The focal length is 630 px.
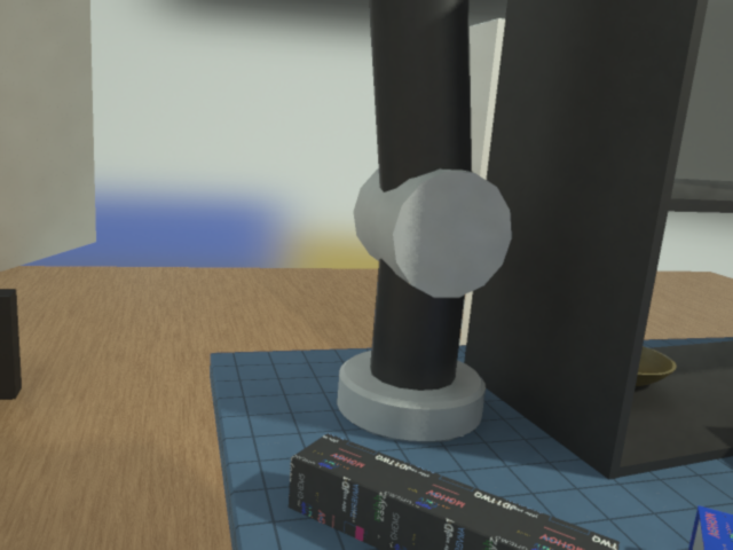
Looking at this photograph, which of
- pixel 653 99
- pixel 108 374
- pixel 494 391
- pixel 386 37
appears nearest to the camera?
pixel 653 99

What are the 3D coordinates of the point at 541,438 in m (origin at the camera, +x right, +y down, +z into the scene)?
(0.145, 0.136, 0.524)

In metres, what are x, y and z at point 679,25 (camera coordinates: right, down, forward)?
(0.200, -0.159, 0.403)

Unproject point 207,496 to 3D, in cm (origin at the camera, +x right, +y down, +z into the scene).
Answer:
(-46.8, 65.5, 186.3)

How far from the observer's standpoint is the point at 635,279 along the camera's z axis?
0.44m

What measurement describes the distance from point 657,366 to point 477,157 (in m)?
1.49

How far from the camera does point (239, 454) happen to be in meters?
0.46

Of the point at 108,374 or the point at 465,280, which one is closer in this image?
the point at 465,280

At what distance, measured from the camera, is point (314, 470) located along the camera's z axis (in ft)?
1.27

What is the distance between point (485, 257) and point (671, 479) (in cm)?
21.8

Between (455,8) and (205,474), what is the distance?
5.971ft

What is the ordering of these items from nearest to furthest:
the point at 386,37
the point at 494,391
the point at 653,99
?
the point at 653,99, the point at 386,37, the point at 494,391

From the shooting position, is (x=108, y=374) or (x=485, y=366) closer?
(x=485, y=366)

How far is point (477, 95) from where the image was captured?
2062 millimetres

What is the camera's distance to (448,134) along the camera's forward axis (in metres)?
0.47

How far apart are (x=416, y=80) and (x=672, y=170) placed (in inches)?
7.26

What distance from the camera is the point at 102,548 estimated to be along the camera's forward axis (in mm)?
1613

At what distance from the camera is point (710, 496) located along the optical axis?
0.46 meters

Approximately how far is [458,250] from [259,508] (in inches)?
8.99

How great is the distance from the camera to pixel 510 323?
57.8cm

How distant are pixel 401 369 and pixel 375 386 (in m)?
0.03

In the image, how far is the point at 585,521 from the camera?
414 millimetres

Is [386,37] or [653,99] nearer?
[653,99]
